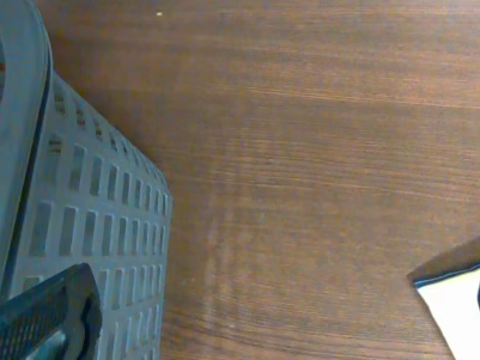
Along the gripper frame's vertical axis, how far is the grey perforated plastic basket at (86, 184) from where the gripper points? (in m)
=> 0.057 down
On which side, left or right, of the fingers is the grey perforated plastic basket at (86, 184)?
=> left
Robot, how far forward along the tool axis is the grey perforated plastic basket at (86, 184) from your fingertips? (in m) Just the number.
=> 0.136
